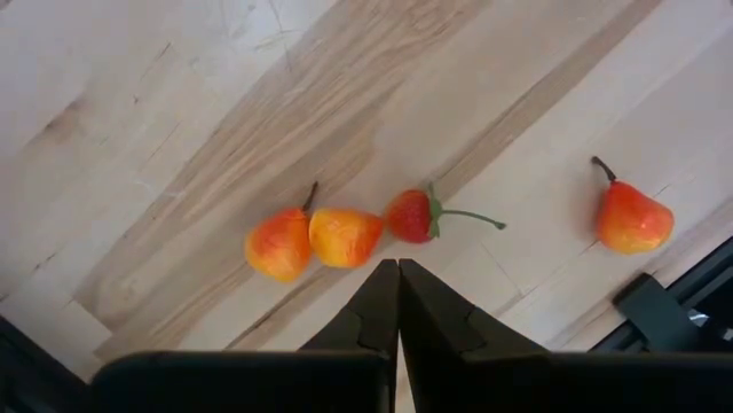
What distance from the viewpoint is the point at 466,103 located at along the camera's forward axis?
0.178 metres

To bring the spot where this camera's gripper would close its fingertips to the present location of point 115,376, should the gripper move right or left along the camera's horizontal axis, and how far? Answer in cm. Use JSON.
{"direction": "left", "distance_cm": 3.4}

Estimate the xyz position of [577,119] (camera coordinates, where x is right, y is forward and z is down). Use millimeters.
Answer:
(105, 184, -45)

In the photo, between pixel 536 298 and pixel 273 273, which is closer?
pixel 273 273

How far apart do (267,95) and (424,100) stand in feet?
0.239

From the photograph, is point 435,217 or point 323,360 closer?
point 323,360

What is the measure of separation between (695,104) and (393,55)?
0.521 ft

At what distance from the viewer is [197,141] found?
0.170 metres

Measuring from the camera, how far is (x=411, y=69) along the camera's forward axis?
17.3 cm

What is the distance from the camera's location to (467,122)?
0.589 feet

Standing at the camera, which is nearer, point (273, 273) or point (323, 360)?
point (323, 360)

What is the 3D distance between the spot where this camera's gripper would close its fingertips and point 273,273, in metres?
0.073

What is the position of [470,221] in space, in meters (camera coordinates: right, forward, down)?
(0.052, 0.189, 0.006)

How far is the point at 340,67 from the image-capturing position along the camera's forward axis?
170 mm

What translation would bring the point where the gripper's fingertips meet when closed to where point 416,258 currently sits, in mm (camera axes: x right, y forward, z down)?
(14, 81, 6)

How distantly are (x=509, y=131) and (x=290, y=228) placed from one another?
115mm

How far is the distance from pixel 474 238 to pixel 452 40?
0.096 metres

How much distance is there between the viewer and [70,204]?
0.557 feet

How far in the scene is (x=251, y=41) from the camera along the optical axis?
0.539 feet

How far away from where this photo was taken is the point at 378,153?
0.179m

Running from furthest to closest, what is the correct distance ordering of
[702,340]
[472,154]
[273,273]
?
[702,340] > [472,154] > [273,273]

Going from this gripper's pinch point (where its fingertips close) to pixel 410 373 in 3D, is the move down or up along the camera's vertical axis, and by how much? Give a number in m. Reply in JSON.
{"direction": "down", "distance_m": 0.020}

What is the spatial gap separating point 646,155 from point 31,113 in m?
0.295

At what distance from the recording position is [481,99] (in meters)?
0.178

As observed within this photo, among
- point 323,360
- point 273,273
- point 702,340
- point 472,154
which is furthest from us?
point 702,340

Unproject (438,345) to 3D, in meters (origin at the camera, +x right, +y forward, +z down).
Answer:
(0.012, 0.066, 0.024)
